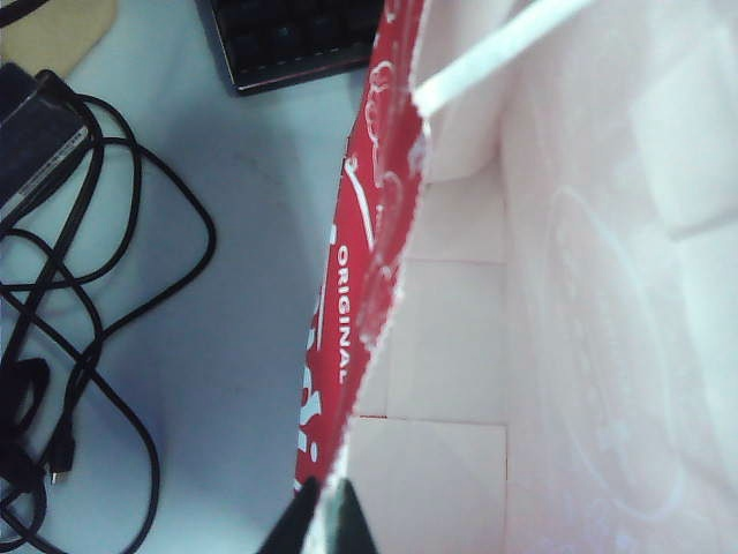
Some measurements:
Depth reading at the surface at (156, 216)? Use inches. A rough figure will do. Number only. 13
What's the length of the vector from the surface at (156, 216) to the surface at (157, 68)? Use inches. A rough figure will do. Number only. 4
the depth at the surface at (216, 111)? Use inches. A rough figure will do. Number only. 13
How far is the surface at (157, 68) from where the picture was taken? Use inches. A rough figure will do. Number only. 13
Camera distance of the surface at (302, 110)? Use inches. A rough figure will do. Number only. 14
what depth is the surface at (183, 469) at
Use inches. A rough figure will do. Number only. 12
